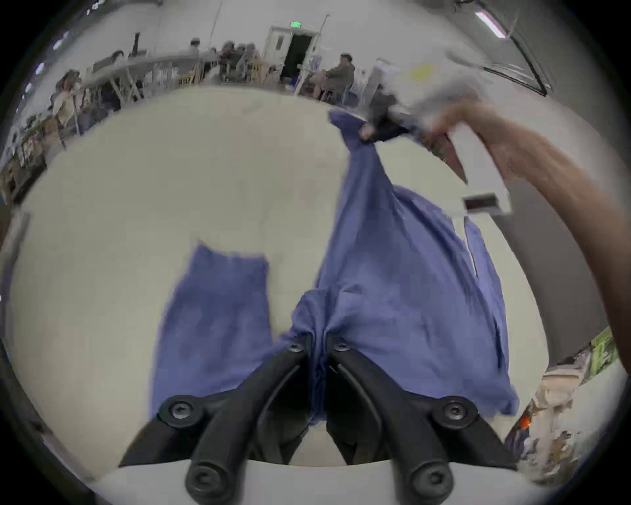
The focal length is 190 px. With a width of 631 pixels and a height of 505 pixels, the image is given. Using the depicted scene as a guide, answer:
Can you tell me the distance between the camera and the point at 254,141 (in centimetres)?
33.2

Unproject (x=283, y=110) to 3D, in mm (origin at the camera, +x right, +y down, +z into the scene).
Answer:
(-115, -506, 535)

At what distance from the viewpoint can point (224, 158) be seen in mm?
275

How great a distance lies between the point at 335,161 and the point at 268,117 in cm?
27.8

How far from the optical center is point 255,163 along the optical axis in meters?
0.29

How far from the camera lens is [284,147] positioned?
348 millimetres

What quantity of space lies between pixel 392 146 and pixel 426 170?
17.4 centimetres

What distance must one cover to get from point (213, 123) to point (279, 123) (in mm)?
181

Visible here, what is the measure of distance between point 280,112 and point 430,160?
0.84 meters

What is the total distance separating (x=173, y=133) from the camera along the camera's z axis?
28.4 cm

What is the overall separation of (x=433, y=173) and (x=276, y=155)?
71.4cm

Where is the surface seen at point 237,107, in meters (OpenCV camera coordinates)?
(-0.258, -0.477, 0.457)

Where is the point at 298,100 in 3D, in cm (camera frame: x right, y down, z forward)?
(-8.8, -76.3, 73.4)

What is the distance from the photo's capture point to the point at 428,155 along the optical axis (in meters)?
0.96

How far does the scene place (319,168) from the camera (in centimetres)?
34.1

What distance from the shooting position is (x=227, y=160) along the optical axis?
274mm

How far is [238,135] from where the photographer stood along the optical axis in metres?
0.33
